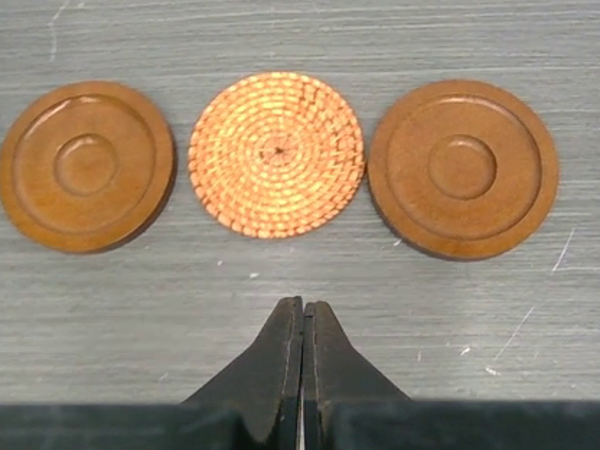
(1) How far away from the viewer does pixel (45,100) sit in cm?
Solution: 35.6
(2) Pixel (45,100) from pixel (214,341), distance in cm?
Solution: 18.4
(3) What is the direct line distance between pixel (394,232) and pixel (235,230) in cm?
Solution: 9.2
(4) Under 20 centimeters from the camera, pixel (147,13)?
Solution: no
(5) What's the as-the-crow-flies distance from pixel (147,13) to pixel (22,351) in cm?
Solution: 22.8
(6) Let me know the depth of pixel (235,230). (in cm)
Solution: 33.2
